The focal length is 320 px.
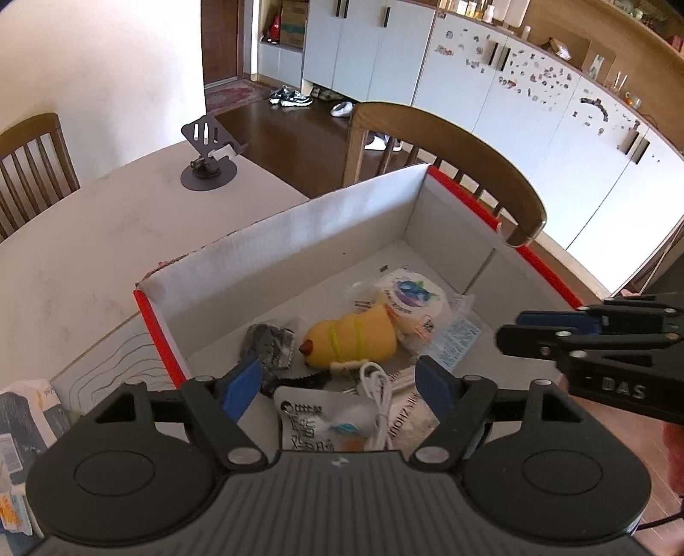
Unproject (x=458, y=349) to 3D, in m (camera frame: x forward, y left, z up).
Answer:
(0.264, -0.105, -0.056)

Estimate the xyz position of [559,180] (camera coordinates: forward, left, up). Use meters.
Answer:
(1.320, -1.157, 0.552)

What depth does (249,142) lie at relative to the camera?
181.7 cm

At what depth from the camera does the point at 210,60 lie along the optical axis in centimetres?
215.3

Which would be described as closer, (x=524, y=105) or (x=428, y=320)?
(x=428, y=320)

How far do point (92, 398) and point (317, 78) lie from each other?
2.481 m

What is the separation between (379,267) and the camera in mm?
347

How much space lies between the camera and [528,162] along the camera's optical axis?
1.400 m

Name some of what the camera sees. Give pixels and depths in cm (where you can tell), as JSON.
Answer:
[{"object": "white sachet", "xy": [312, 419], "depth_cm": 20.0}, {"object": "white cable", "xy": [378, 394]}, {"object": "dark grey bag", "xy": [267, 347], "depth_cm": 24.5}, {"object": "grey phone stand", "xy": [210, 166]}, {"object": "yellow plush toy", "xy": [355, 338], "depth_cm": 24.2}, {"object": "light-blue packet", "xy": [460, 338], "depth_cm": 27.0}]

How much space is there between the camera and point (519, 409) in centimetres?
7.9

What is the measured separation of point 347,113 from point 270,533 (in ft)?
7.923

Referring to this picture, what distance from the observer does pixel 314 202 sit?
235mm

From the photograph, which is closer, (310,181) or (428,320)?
(428,320)

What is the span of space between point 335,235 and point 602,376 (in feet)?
0.772

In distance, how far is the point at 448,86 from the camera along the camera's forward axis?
57.61 inches

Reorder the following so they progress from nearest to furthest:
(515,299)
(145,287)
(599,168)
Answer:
(145,287), (515,299), (599,168)

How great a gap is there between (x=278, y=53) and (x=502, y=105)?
187.1 cm

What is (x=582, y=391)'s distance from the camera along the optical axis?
0.102 meters
